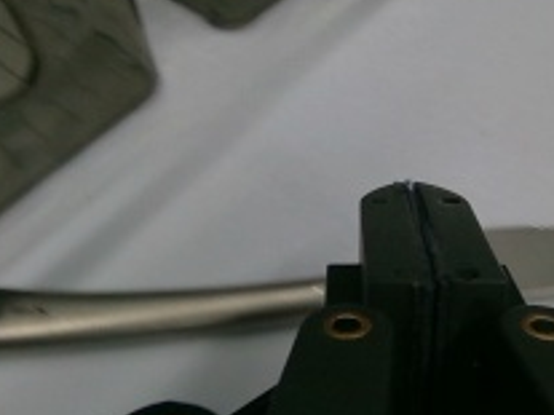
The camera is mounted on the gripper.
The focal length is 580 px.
**How far away does pixel column 151, row 269 sit from the point where this was shot (cm)?**
16.0

**Which of these is closer to the viewer: pixel column 341, row 344 or pixel column 544, row 218?**
pixel column 341, row 344

**Which object, pixel column 442, row 290 or pixel column 172, row 279, has more distance to the camera?**
pixel column 172, row 279

